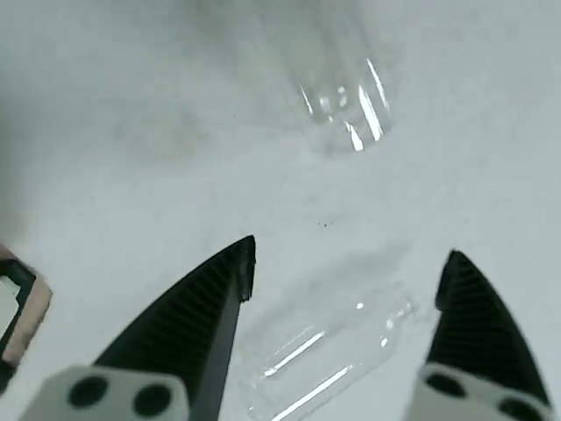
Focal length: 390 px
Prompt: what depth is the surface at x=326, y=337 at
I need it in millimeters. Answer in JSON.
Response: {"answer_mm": 235}

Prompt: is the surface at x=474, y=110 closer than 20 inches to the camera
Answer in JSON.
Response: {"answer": true}

